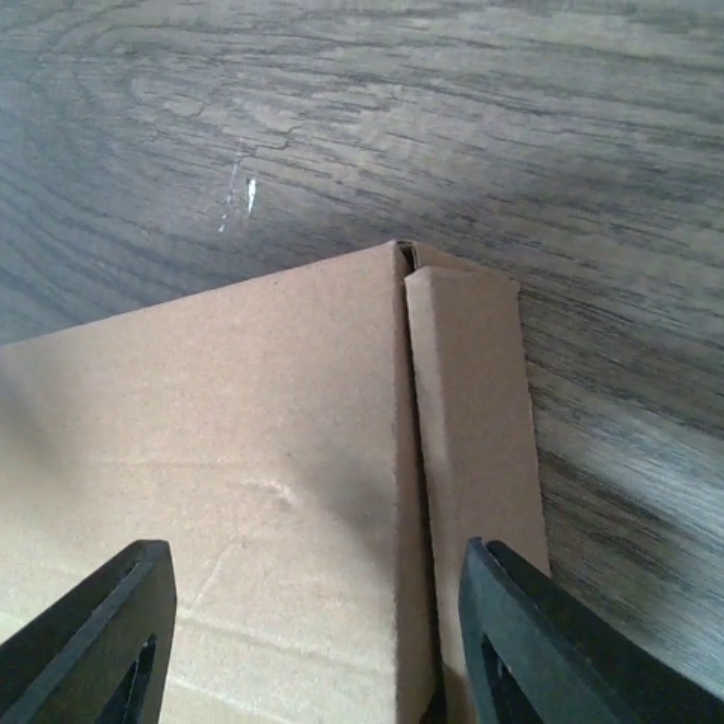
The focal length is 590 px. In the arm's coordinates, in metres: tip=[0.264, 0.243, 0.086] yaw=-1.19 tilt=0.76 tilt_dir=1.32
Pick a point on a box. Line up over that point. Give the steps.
Box: pixel (252, 423)
Going straight down, the gripper lands at: (357, 555)
Error right in the picture: about -0.030 m
Error up in the picture: about 0.020 m
Picture right, in the arm's axes = (cos(yaw), sin(yaw)) = (cos(-1.19), sin(-1.19)) = (0.372, -0.928)
Picture up, in the arm's axes = (-sin(yaw), cos(yaw)) = (0.928, 0.372)
Move = error right * picture right + error up * picture up = -0.030 * (0.372, -0.928) + 0.020 * (0.928, 0.372) = (0.007, 0.035) m
New position = tip + move = (0.264, 0.243) + (0.007, 0.035) = (0.271, 0.278) m
Length of the move = sqrt(0.007^2 + 0.035^2) = 0.036 m
Lined up already (within 0.02 m)? 0.036 >= 0.02, so no
